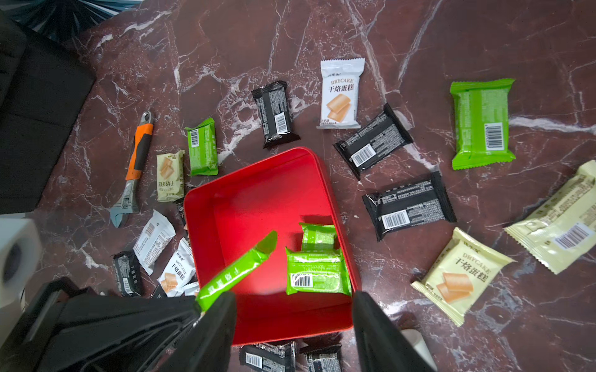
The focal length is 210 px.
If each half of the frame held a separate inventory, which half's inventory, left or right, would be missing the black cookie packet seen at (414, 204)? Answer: Left
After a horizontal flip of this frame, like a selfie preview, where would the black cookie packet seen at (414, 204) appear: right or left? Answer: Left
